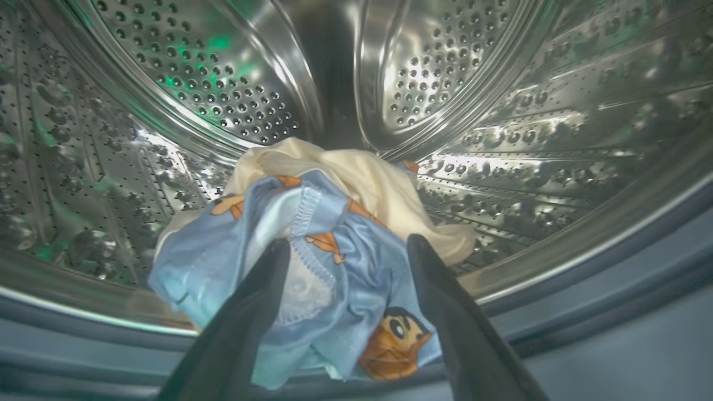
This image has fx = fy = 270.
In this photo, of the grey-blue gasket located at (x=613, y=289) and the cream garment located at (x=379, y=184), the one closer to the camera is the grey-blue gasket.
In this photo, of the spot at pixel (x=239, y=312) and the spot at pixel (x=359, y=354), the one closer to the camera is the spot at pixel (x=239, y=312).
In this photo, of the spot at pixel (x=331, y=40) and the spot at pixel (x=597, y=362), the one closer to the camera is the spot at pixel (x=597, y=362).
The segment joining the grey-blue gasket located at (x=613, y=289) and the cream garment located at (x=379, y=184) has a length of 11.5 cm.
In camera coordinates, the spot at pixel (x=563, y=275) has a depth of 12.2 cm.
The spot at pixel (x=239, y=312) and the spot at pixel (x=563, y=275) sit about 13.5 cm from each other.
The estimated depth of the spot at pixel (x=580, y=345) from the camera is 10.5 cm.
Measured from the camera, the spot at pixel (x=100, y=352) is 10.7 cm away.
